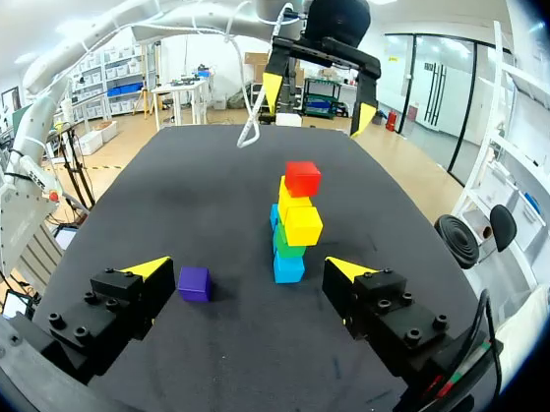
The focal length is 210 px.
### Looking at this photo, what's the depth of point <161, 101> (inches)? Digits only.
126.8

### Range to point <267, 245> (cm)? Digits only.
28.7

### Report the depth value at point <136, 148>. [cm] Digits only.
211.1

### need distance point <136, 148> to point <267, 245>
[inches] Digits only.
102.8

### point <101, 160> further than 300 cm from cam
no

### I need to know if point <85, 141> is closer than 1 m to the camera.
no

